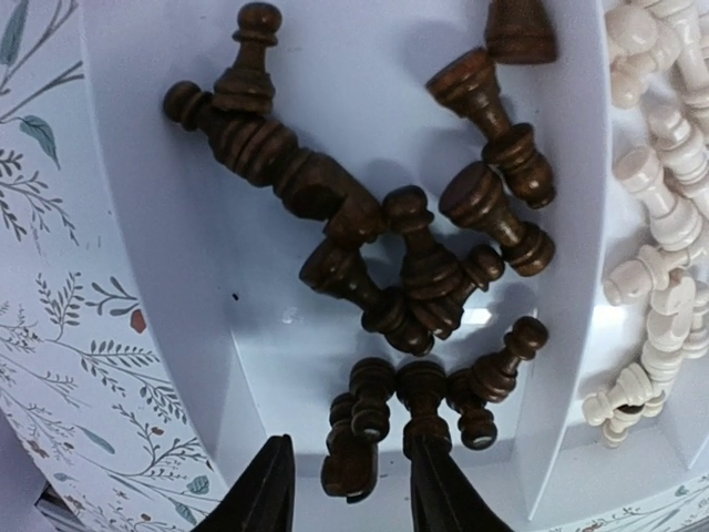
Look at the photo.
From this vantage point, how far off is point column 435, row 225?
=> 0.099 m
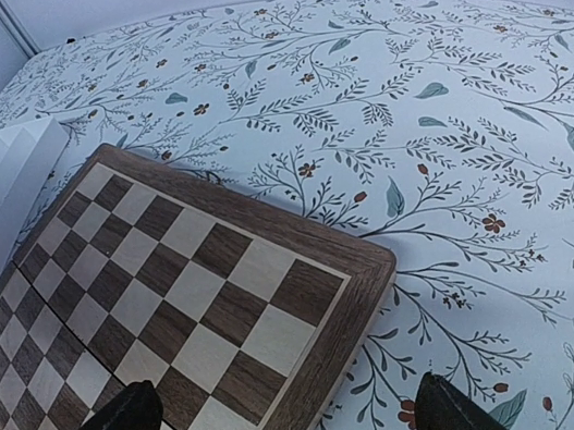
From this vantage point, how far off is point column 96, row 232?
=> 0.261 m
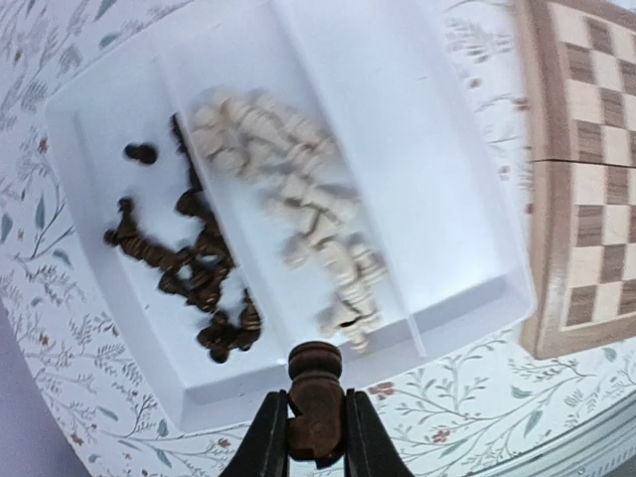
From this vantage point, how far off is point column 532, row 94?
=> 0.191 m
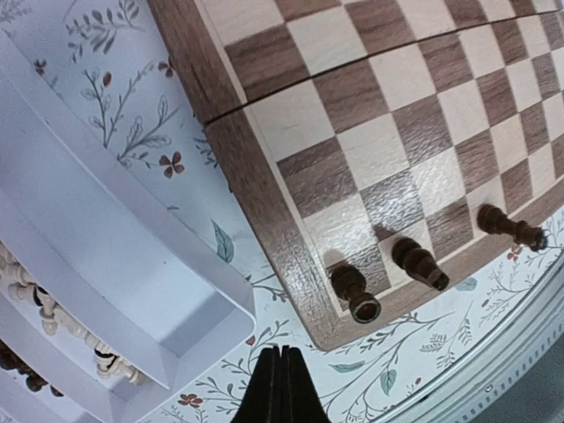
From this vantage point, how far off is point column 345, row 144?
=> 0.136 m
